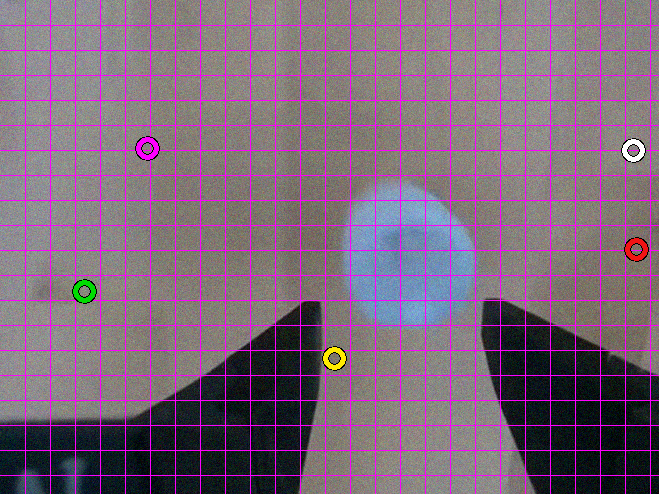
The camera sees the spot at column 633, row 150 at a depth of one hundred forty-nine millimetres.
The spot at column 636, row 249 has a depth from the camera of one hundred fifty-six millimetres.
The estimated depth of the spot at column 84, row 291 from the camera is one hundred seventy-six millimetres.
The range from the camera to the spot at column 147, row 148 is one hundred sixty-three millimetres.
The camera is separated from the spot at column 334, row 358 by one hundred seventy-four millimetres.
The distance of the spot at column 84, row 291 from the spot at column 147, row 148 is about sixty-one millimetres.
